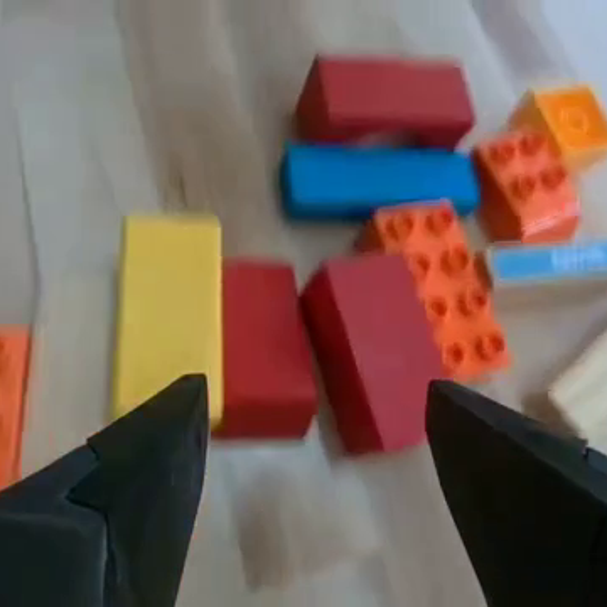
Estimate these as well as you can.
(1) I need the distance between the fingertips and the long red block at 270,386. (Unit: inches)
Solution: 2.1 in.
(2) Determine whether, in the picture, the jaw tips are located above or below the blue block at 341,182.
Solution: Below.
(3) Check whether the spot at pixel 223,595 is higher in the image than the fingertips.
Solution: No.
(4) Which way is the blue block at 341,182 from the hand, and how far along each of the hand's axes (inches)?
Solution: 0.6 in right, 1.1 in up and 4.2 in forward.
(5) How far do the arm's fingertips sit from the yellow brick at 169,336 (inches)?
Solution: 2.3 in.
